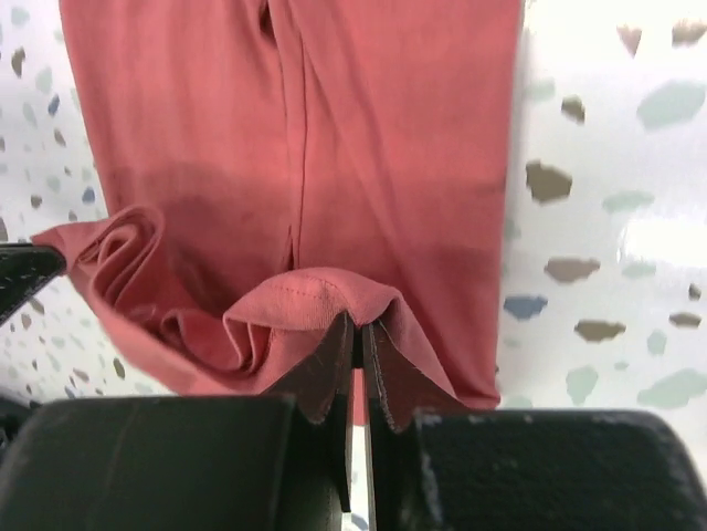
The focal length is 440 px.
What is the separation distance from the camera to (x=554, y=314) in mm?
194

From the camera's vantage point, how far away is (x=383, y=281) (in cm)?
21.0

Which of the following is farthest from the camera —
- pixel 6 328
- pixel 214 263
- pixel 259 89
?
pixel 6 328

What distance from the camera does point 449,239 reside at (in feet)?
0.627

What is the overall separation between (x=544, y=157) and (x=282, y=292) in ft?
0.393

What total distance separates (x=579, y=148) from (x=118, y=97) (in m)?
0.238

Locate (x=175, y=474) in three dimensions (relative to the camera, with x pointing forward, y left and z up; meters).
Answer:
(0.031, 0.013, -0.014)

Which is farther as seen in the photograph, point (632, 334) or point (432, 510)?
point (632, 334)

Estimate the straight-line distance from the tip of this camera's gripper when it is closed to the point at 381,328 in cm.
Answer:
2.4

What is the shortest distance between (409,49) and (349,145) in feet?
0.151

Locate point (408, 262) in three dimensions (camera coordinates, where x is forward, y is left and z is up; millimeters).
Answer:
(200, -21, 4)

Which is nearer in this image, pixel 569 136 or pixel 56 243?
pixel 569 136

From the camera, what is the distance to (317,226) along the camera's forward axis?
21.5cm

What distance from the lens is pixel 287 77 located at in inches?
7.60

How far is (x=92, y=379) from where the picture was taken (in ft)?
1.263

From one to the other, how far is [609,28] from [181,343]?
23.0cm

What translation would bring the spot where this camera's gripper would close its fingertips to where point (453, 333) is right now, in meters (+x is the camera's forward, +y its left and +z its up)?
(0.054, -0.044, -0.011)

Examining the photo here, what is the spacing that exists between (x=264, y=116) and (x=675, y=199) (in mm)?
177

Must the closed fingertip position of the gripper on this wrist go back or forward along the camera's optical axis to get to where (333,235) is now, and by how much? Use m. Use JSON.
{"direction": "forward", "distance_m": 0.064}

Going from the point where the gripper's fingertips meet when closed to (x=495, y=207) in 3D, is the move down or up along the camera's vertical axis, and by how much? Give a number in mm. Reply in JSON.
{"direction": "up", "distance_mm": 45}

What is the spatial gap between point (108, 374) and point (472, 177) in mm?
349

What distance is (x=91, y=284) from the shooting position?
215 mm

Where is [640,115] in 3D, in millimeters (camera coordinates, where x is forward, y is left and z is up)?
(154, -99, 56)

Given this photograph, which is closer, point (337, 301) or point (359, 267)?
point (337, 301)

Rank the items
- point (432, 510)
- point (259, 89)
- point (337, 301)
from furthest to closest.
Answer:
point (259, 89) → point (337, 301) → point (432, 510)

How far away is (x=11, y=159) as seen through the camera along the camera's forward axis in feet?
1.021

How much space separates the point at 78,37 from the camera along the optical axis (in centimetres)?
23.3
